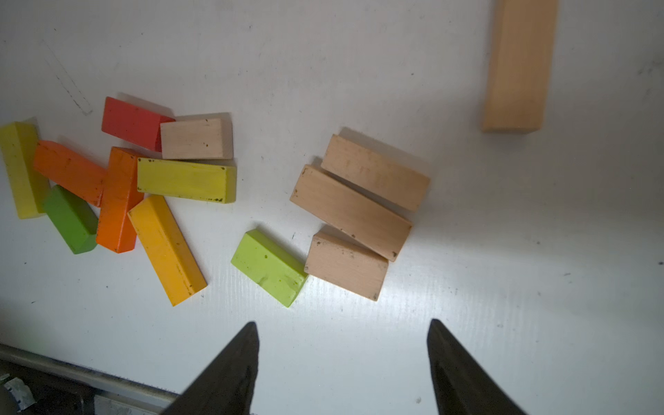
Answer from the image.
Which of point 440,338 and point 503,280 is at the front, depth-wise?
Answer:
point 440,338
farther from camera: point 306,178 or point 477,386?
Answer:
point 306,178
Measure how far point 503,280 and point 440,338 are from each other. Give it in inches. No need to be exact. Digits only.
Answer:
5
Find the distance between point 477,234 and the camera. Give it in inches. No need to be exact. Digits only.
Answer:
7
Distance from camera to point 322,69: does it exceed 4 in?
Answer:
yes
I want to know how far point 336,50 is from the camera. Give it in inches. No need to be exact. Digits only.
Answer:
7
